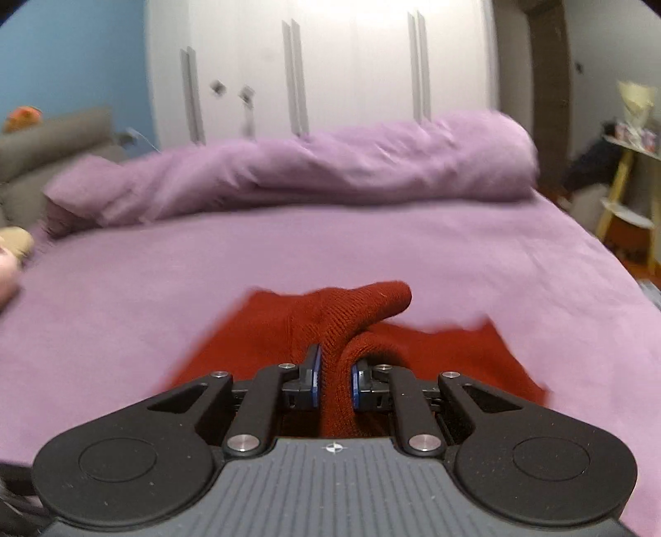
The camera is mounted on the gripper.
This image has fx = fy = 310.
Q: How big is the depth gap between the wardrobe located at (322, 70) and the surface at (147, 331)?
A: 1273 mm
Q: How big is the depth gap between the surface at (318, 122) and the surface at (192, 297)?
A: 1409 mm
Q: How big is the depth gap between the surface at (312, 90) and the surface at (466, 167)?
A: 1096 mm
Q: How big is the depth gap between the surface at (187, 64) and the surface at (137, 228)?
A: 895 mm
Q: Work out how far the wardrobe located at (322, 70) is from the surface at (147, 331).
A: 1889 mm
